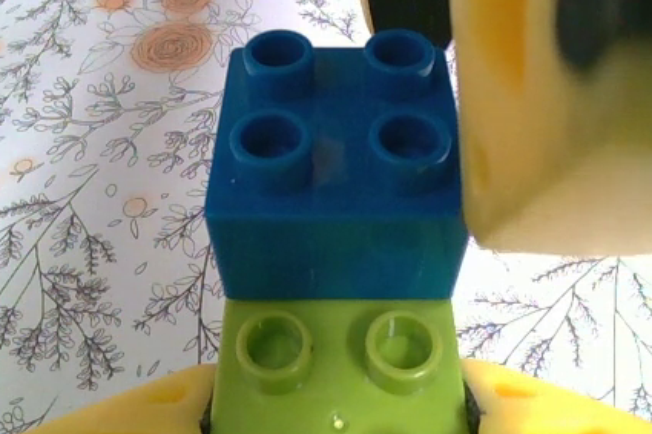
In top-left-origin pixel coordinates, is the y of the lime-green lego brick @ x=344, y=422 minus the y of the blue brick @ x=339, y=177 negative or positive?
positive

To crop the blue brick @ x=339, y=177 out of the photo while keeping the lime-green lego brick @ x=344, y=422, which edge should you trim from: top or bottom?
top

